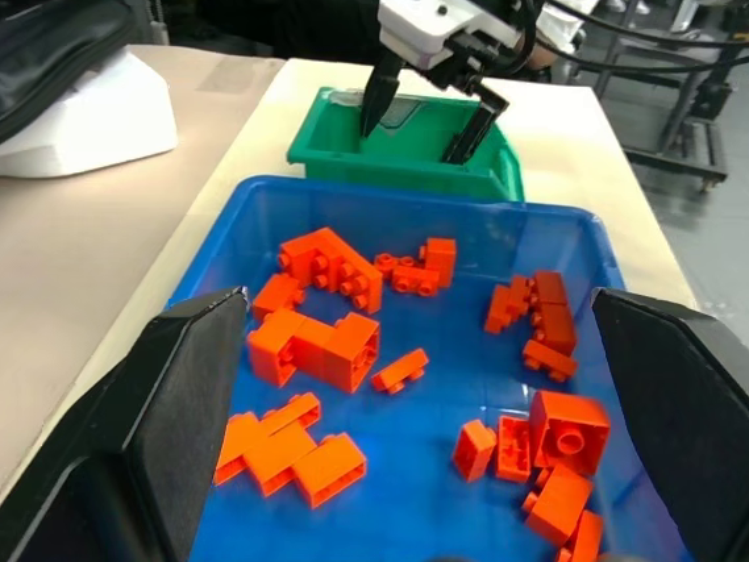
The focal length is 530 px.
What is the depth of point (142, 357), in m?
0.070
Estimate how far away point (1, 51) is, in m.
0.356
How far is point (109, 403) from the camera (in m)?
0.063
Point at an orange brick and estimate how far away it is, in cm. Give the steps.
Pixel: (333, 467)
Opposite edges: (300, 487), (357, 448)
Apparent span = √((357 - 300)² + (487 - 448)²) = 69 px
Actual span ≈ 3.0 cm
Distance from the camera = focal length × actual span / apparent span = 530 × 3.0 / 69 = 23.0 cm
